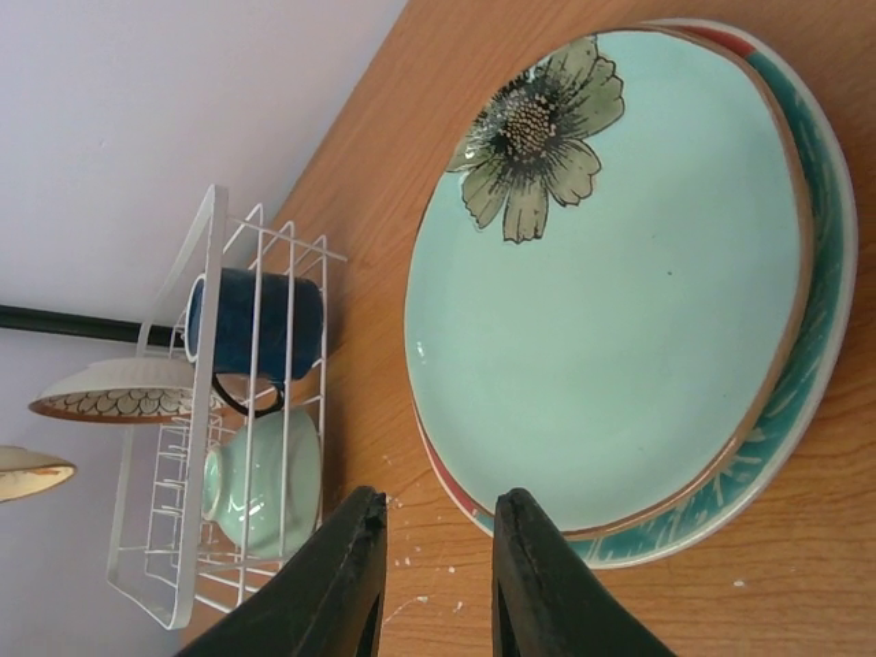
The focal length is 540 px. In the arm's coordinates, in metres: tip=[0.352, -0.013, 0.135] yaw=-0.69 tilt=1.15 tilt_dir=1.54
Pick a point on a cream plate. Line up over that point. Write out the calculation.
Cream plate: at (597, 349)
Where the gripper would land: (731, 504)
Error right in the image ≈ -0.049 m
Error up in the image ≈ 0.059 m
Image right, in the arm's axes = (cos(yaw), sin(yaw)) = (cos(-0.69), sin(-0.69)) = (0.771, -0.637)
Image up, in the arm's axes = (-sin(yaw), cos(yaw)) = (0.637, 0.771)
Move = error right × image right + error up × image up = -0.049 × (0.771, -0.637) + 0.059 × (0.637, 0.771) = (0.000, 0.077) m
Goal = tip + move = (0.352, -0.013) + (0.000, 0.077) = (0.352, 0.064) m
Length of the move = √(0.000² + 0.077²) = 0.077 m
Lined up to begin with (within 0.02 m)? 0.077 ≥ 0.02, so no
